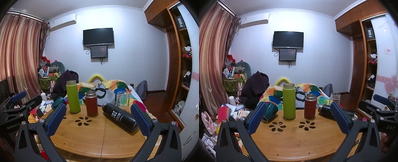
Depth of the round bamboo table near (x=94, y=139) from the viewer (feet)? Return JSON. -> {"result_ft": 0.7}
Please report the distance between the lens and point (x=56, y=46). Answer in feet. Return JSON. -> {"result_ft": 6.0}
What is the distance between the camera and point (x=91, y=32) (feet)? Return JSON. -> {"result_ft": 5.2}
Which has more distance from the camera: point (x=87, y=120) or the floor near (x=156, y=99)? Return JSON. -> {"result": "floor near (x=156, y=99)"}
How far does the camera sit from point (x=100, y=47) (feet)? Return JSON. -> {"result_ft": 5.5}
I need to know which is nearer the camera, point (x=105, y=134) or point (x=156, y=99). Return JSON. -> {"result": "point (x=105, y=134)"}
